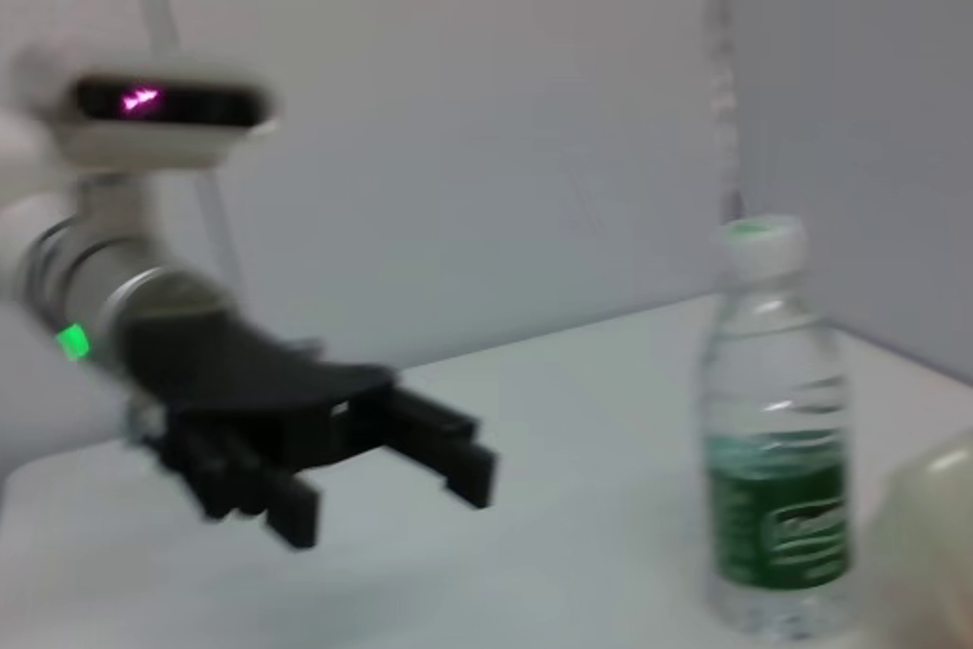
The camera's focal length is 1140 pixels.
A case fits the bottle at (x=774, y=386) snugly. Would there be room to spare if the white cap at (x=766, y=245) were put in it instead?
Yes

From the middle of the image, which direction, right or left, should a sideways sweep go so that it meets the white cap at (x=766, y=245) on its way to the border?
Right

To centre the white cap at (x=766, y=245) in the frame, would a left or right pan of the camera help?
Right

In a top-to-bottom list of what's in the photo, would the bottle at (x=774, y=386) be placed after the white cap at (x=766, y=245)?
Yes

